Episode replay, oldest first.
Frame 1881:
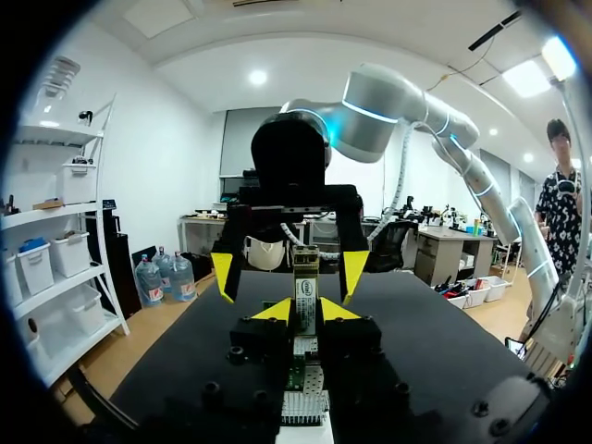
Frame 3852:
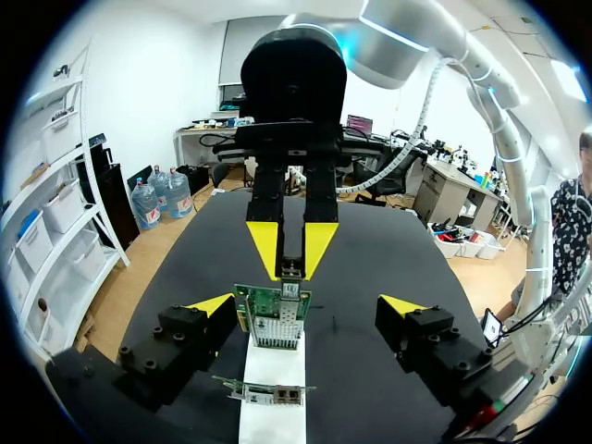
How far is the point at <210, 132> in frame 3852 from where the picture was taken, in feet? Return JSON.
{"estimate_ft": 6.5}
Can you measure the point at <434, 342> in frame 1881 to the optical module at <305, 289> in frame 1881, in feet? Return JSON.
{"estimate_ft": 1.2}
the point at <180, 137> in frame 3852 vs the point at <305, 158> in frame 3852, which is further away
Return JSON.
{"estimate": "point at <180, 137> in frame 3852"}
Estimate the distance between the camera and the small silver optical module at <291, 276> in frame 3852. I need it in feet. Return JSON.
{"estimate_ft": 0.4}
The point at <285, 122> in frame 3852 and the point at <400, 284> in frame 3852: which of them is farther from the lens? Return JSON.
{"estimate": "point at <400, 284> in frame 3852"}
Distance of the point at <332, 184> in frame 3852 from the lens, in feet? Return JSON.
{"estimate_ft": 0.4}
